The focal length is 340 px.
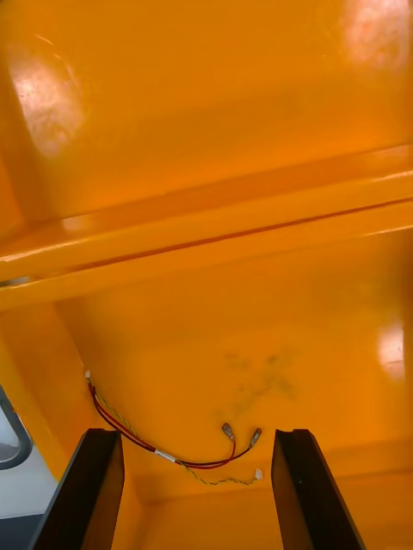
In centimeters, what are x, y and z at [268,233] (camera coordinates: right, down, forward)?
(3.7, -2.2, 18.1)

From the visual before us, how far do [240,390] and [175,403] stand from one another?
0.196 feet

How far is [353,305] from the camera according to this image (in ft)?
0.876

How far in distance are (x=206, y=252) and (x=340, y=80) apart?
0.460 ft

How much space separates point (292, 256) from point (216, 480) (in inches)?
9.57

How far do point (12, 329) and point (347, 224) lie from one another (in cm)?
21.3

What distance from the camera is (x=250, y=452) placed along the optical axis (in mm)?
324

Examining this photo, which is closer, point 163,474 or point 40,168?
point 40,168

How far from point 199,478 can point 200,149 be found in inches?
12.16

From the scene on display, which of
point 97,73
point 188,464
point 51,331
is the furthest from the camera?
point 188,464

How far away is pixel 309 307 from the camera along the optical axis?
10.54 inches

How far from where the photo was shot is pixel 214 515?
13.07 inches

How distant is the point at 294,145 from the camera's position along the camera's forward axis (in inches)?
8.83

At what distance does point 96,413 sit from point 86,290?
0.531 ft

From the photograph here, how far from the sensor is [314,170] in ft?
0.709

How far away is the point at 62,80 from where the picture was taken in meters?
0.213

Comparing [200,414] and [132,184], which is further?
[200,414]

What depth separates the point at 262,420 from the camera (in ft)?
1.016

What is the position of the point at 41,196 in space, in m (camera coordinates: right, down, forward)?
(-0.112, -0.056, 0.240)

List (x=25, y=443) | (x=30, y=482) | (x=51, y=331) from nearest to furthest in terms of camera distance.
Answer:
(x=51, y=331) < (x=25, y=443) < (x=30, y=482)

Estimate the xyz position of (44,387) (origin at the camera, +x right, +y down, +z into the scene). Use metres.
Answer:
(-0.110, 0.080, 0.239)

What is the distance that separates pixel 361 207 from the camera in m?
0.176

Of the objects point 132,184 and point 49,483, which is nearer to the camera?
point 132,184
